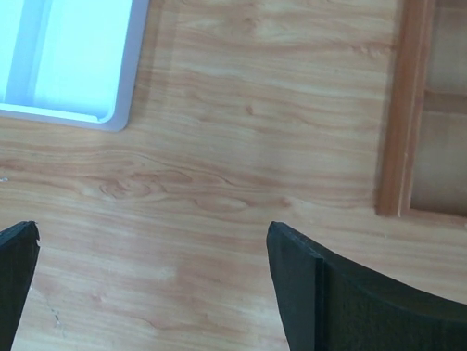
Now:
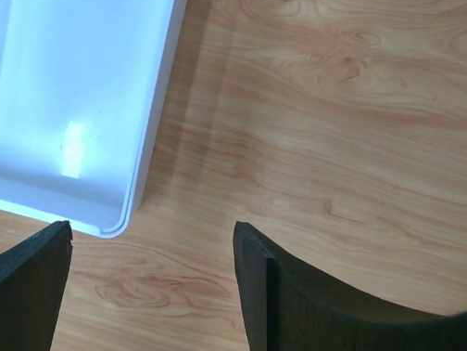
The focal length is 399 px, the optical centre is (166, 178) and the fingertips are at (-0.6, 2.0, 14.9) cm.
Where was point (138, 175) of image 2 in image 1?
[122, 85]
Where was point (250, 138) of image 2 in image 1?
[193, 73]
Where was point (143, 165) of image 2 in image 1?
[125, 85]
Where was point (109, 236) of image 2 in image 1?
[104, 125]
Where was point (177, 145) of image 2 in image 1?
[149, 83]
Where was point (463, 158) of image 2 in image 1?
[331, 67]
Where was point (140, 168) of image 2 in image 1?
[124, 81]
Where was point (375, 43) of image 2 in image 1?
[262, 8]
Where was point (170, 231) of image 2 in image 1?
[148, 139]
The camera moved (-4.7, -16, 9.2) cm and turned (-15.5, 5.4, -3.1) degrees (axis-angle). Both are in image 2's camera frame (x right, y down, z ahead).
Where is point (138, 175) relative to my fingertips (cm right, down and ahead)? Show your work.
In image 1: (122, 85)
Lens distortion: small
Corrected for the turn = (122, 85) rotated by (15.5, -5.4, 3.1) degrees = (85, -46)
Parallax in y = -46 - 175 = -221 px
Pixels from centre = -46 - 178 = -224 px
Depth = (focal length * move down - pixels from centre * move ahead) / parallax = (399 * (-16) - (-224) * 9.2) / (-221) = (-6384 - (-2060.8)) / (-221) = -4323.2 / (-221) = 19.6 cm
Right of the camera = (x - centre x) * depth / focal length = (138 - 166) * 19.6 / 399 = -1.4 cm
Down from the camera = (y - centre y) * depth / focal length = (175 - 178) * 19.6 / 399 = -0.1 cm
From the fingertips = (right, down, depth) - fingertips = (-1.4, -0.1, 19.6) - (-0.6, 2.0, 14.9) = (-0.8, -2.1, 4.7) cm
Is that point where the fingertips would close? no
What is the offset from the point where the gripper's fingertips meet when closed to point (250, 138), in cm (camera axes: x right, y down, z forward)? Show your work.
In image 1: (193, 73)
Lens distortion: small
Corrected for the turn = (193, 73) rotated by (15.5, -5.4, 3.1) degrees = (166, -53)
Parallax in y = -53 - 138 = -191 px
Pixels from centre = -53 - 178 = -231 px
Depth = (focal length * move down - pixels from centre * move ahead) / parallax = (399 * (-16) - (-231) * 9.2) / (-191) = (-6384 - (-2125.2)) / (-191) = -4258.8 / (-191) = 22.3 cm
Right of the camera = (x - centre x) * depth / focal length = (250 - 166) * 22.3 / 399 = 4.7 cm
Down from the camera = (y - centre y) * depth / focal length = (138 - 178) * 22.3 / 399 = -2.2 cm
From the fingertips = (right, down, depth) - fingertips = (4.7, -2.2, 22.3) - (-0.6, 2.0, 14.9) = (5.3, -4.2, 7.4) cm
Is that point where the fingertips would close? no
